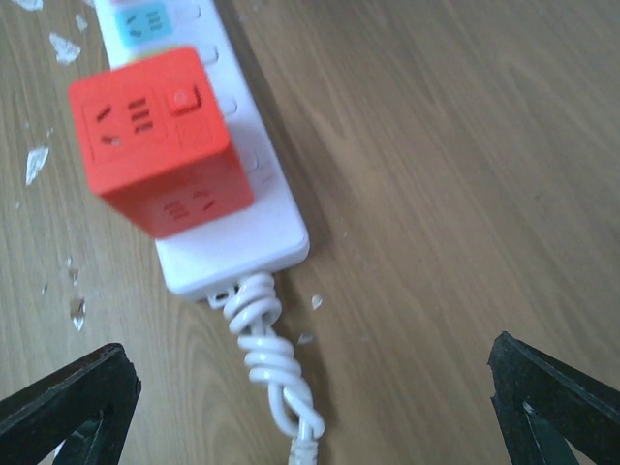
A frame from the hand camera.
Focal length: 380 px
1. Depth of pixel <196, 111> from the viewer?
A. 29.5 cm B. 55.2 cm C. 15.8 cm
C
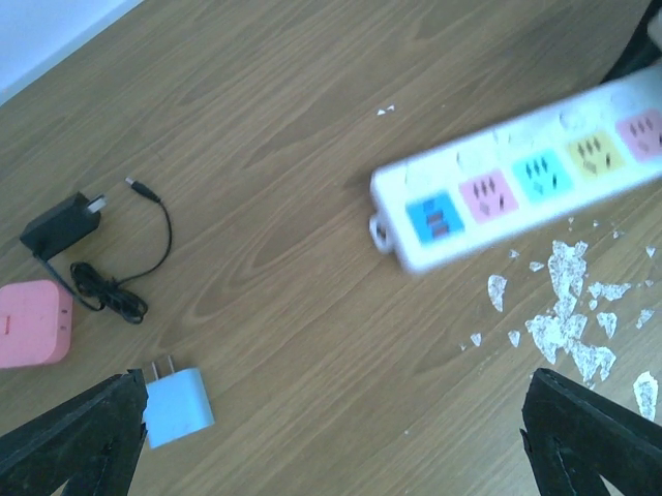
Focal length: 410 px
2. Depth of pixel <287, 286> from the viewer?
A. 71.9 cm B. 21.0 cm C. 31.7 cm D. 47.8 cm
C
